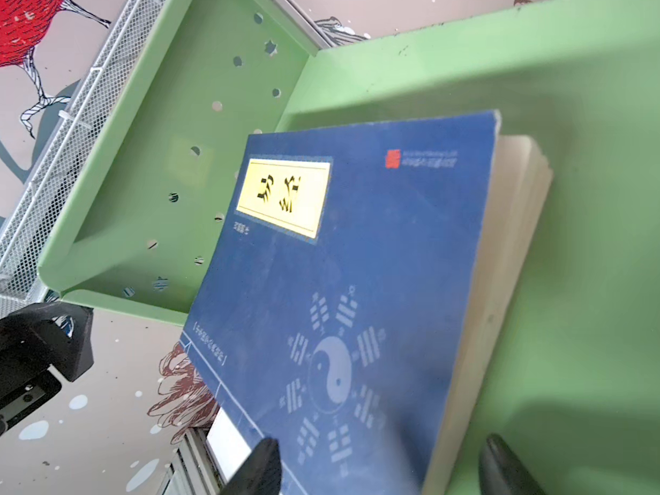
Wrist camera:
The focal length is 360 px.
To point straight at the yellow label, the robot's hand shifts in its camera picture up.
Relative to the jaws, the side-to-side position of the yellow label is 4.4 centimetres left.
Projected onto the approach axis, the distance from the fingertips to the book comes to 3.5 centimetres.
